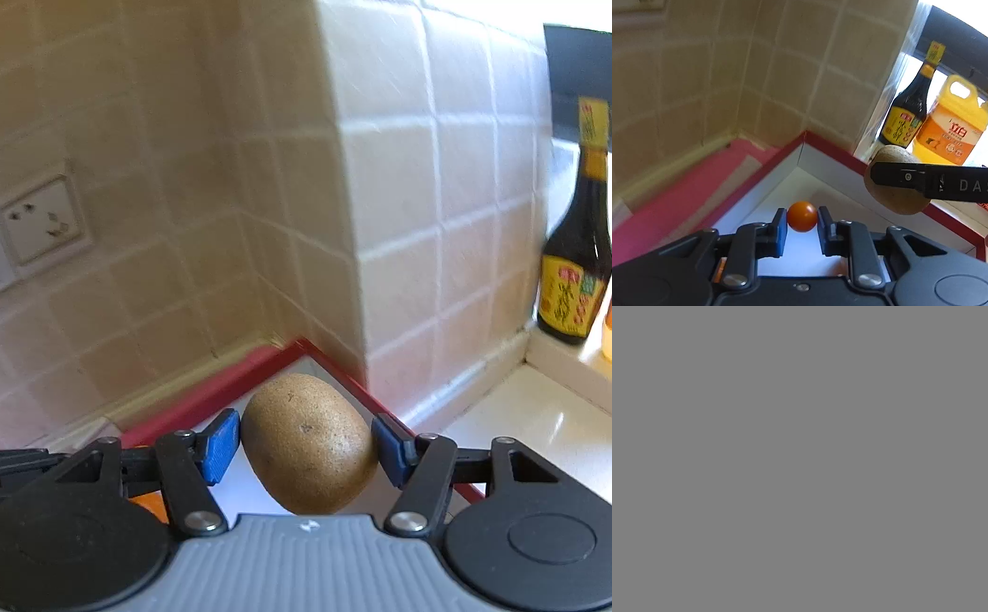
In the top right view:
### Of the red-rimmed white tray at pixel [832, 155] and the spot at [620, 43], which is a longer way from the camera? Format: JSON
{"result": "red-rimmed white tray at pixel [832, 155]"}

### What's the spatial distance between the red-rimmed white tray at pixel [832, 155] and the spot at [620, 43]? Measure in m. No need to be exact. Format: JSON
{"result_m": 0.28}

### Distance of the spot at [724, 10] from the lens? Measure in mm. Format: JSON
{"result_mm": 233}

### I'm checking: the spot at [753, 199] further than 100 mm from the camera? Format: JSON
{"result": true}

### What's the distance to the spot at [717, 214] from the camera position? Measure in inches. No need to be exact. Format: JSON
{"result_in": 8}

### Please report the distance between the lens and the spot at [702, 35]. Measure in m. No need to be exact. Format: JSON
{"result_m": 0.23}

